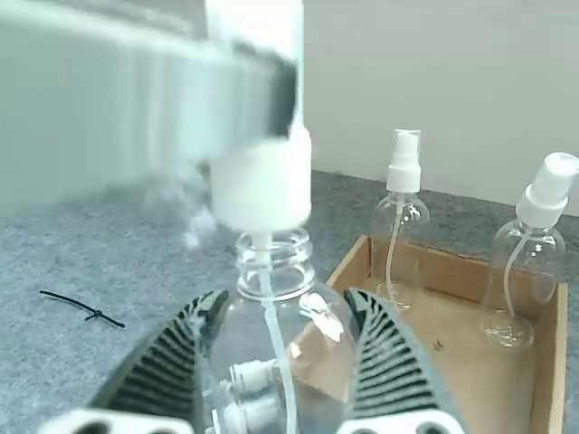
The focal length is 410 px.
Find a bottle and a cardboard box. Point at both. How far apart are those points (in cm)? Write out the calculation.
Bottle: pixel (401, 219), depth ≈ 28.8 cm
Cardboard box: pixel (503, 389), depth ≈ 26.6 cm
Gap across the image ≈ 12.6 cm
Depth gap = 28.8 - 26.6 = 2.2 cm
Straight-line distance = sqrt(gap across the image^2 + depth gap^2) = sqrt(12.6^2 + 2.2^2) = 12.8 cm
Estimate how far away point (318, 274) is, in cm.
37.5
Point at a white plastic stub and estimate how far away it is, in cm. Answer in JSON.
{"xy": [260, 183], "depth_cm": 8.9}
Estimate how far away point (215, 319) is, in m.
0.107
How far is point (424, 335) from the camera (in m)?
0.307
